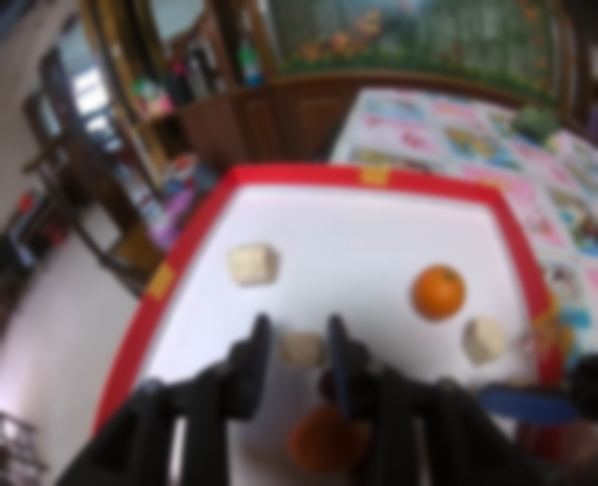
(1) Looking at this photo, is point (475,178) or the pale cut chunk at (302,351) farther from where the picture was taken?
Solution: point (475,178)
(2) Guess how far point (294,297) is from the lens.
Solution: about 152 mm
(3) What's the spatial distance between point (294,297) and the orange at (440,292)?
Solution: about 88 mm
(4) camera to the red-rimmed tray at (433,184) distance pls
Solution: about 191 mm
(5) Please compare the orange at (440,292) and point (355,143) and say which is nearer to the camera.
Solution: the orange at (440,292)
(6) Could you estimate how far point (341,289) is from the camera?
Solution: about 151 mm
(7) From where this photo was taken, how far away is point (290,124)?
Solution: about 1349 mm
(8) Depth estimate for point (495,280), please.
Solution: about 137 mm
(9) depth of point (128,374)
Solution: about 109 mm
